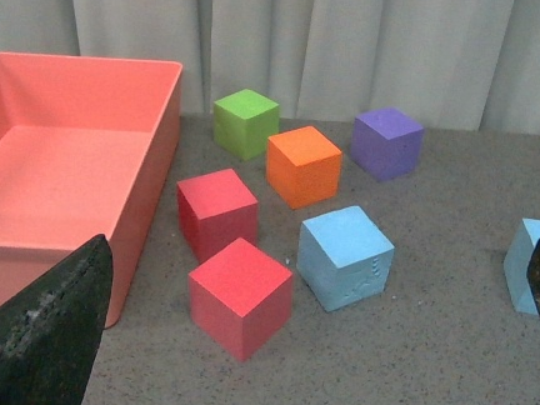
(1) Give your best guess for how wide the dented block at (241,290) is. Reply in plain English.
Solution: The breadth of the dented block at (241,290) is about 8.2 centimeters.
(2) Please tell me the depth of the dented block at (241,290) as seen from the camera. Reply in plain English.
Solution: Measured from the camera, the dented block at (241,290) is 37.6 centimeters away.
